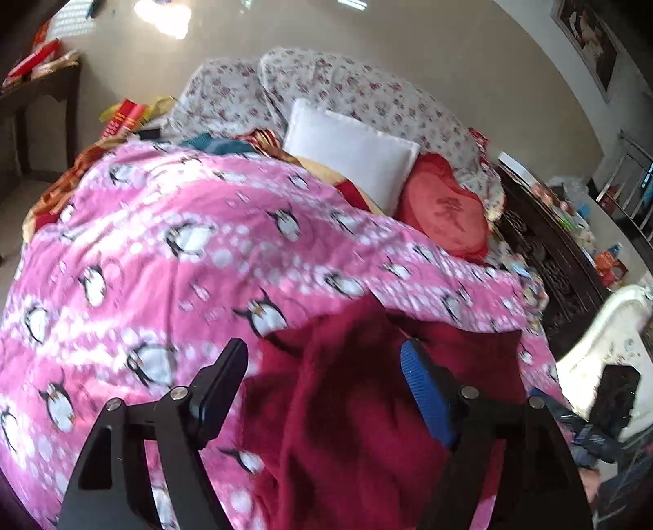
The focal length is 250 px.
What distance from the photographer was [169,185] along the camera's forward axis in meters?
0.275

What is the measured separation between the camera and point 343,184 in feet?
1.984

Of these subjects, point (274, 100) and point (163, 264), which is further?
point (274, 100)

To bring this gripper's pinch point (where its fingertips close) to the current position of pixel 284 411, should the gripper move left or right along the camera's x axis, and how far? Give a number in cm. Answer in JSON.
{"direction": "left", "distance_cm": 3.2}

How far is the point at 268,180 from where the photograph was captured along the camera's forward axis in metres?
0.364

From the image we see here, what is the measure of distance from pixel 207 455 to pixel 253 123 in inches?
30.61

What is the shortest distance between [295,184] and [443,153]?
26.18 inches

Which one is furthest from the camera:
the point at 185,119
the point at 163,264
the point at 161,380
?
the point at 185,119

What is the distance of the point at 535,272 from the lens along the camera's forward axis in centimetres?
72.1

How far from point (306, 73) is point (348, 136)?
266 mm

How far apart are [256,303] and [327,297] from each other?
0.257ft

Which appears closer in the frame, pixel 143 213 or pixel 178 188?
pixel 143 213

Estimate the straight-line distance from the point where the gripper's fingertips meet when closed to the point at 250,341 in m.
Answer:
0.107

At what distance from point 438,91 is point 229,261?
1.150 m

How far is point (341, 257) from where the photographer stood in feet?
1.169

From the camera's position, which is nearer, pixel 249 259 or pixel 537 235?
pixel 249 259

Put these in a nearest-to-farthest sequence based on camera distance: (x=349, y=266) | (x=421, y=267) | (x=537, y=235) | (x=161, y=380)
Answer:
(x=161, y=380) → (x=349, y=266) → (x=421, y=267) → (x=537, y=235)

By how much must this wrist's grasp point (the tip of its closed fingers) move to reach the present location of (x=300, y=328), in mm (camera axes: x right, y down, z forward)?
(-21, 13, 83)

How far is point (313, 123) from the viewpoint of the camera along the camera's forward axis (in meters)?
0.620

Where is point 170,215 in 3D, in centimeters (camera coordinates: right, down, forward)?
(-17.4, -6.6, 24.0)

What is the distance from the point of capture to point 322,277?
0.300m

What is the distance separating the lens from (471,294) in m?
0.459

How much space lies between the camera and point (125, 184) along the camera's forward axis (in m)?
0.272

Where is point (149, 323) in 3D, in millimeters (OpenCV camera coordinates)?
(-154, 44, 179)

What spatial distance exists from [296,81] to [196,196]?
0.606 meters

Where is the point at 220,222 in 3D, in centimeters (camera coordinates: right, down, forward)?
(-11.5, -5.7, 25.9)

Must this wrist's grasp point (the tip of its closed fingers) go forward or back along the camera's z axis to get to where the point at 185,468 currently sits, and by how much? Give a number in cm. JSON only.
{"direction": "back", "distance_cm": 9.0}
